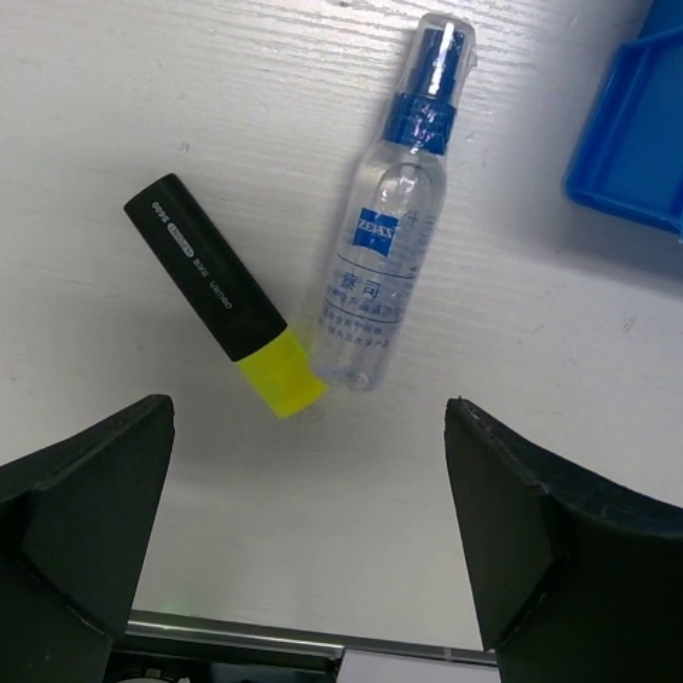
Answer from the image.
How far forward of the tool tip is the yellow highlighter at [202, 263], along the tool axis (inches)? 3.0 in
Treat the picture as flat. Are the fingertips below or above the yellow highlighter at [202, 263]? below
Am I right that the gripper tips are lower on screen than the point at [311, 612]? no
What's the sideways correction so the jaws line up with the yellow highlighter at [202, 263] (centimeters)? 4.2 cm left
